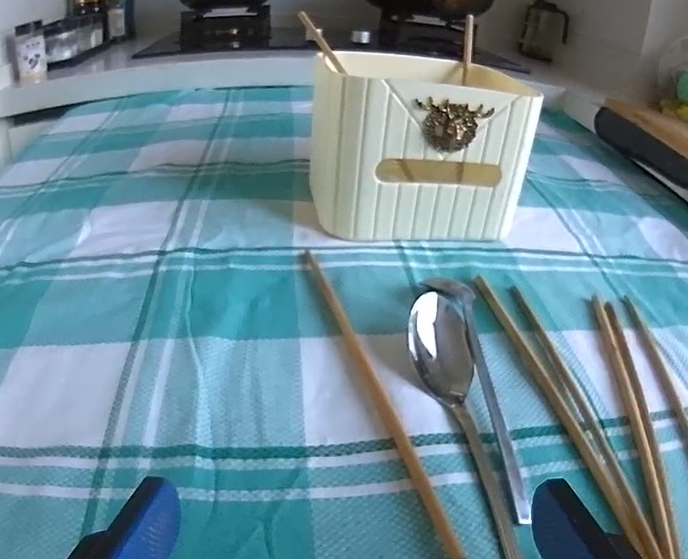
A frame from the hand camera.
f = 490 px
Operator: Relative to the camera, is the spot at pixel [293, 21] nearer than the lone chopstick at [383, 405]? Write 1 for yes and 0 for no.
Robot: 0
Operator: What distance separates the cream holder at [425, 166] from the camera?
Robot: It's 34.2 cm away.
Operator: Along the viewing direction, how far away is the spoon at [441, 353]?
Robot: That's 25.0 cm.
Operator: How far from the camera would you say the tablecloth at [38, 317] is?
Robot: Around 27.5 cm.
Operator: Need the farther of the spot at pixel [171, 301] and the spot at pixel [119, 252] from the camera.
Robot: The spot at pixel [119, 252] is farther.
